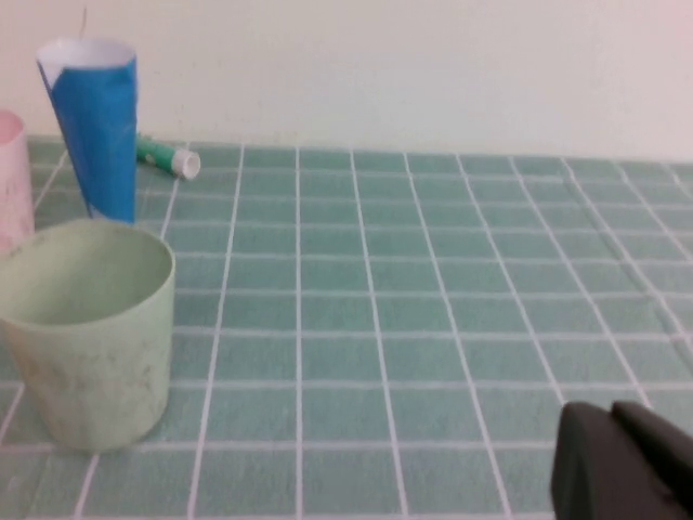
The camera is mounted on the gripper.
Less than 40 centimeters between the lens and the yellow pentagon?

Can't see any yellow pentagon.

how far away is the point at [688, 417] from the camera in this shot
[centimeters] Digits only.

37.2

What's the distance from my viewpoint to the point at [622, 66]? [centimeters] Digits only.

58.9

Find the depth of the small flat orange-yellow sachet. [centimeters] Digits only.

Can't see any small flat orange-yellow sachet.

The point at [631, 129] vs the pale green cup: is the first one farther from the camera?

Yes.

